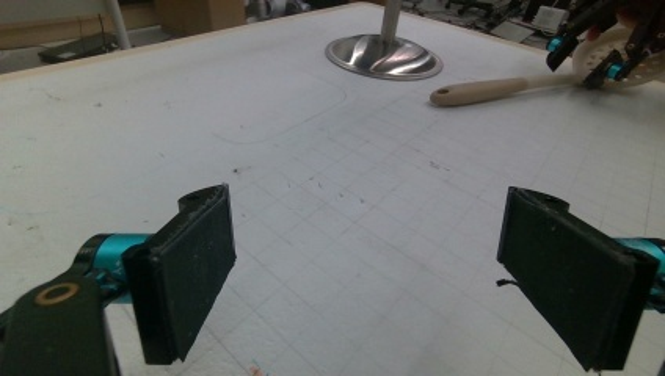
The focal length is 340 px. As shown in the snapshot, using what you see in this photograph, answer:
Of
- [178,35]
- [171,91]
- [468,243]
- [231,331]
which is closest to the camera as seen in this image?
[231,331]

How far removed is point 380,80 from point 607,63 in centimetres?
25.5

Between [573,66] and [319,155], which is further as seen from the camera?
[573,66]

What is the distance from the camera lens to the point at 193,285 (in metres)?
0.07

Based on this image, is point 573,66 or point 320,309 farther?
point 573,66

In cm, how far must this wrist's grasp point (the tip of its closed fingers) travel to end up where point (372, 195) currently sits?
11.6

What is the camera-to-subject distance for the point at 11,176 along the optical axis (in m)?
0.21

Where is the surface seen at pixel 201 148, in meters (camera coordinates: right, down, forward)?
(-0.098, -0.029, 0.253)

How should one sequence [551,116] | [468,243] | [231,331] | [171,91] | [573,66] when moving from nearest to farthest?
[231,331], [468,243], [171,91], [551,116], [573,66]

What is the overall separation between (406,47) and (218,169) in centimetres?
31.3

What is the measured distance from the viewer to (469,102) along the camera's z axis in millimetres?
344

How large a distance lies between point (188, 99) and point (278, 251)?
0.20 m

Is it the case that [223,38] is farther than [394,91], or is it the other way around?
[223,38]

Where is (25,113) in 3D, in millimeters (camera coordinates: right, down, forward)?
(-245, -59, 270)

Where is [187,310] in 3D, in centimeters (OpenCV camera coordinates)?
(-3.1, 2.6, 7.1)

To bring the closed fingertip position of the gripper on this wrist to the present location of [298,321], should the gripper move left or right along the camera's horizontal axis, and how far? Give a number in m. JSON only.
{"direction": "left", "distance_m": 0.025}

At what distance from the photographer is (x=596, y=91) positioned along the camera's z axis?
1.326 feet

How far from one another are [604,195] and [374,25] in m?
0.41

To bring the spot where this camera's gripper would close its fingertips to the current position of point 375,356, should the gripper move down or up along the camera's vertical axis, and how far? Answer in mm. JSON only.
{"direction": "down", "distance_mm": 66}

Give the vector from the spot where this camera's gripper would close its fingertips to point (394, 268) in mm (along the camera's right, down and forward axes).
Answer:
(23, 36, 70)

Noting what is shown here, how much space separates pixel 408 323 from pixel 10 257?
200mm

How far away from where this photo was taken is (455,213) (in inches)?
8.67

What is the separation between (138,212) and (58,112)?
0.15 m

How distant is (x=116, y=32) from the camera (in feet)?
5.48

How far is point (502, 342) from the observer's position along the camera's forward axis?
0.16 meters

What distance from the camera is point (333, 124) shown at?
29.4cm

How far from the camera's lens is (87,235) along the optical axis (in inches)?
7.24
